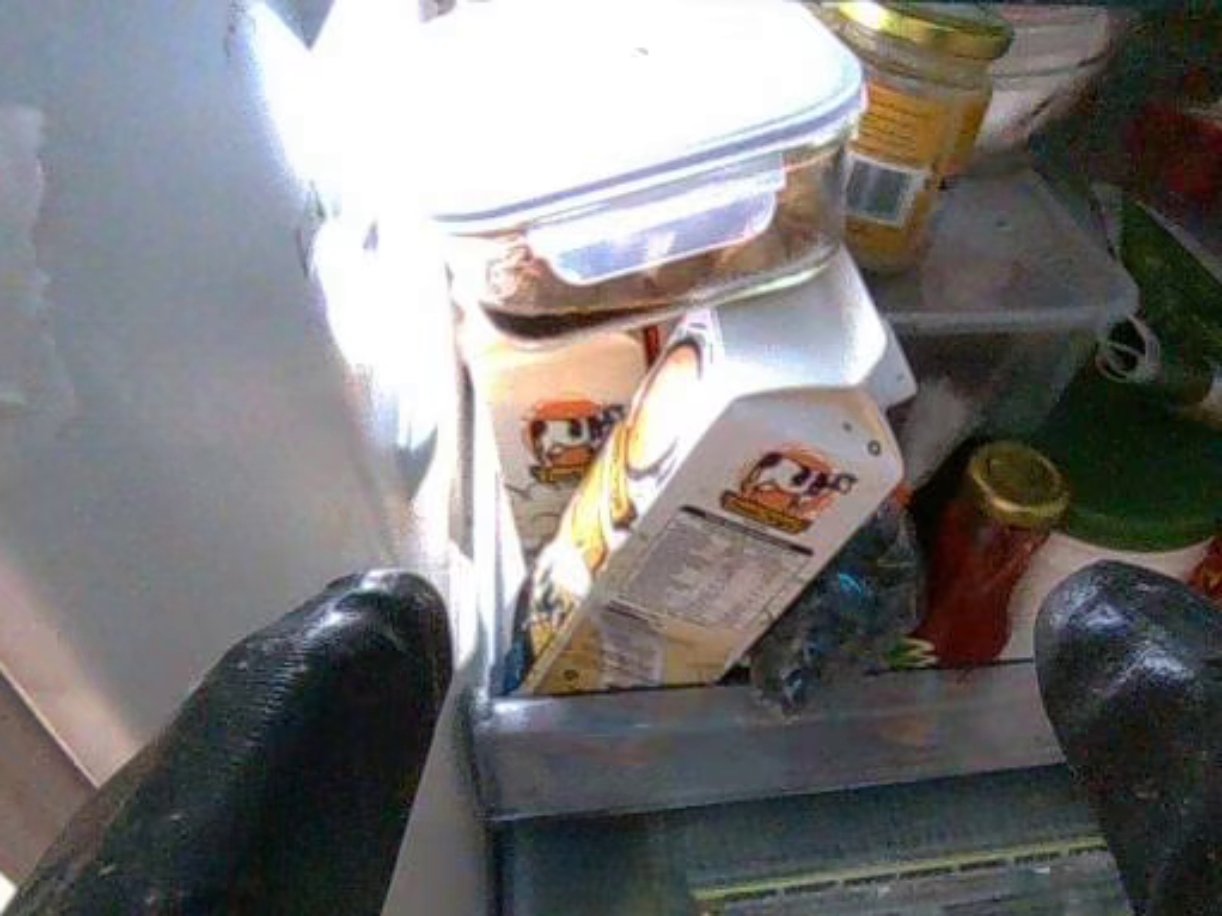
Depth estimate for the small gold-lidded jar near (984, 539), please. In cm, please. 36.6 centimetres, roughly.
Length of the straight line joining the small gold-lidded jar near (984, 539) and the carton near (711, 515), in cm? I'd say 11.3 centimetres.
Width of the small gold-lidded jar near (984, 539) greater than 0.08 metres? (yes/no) no
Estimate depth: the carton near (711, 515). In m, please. 0.320 metres from the camera.
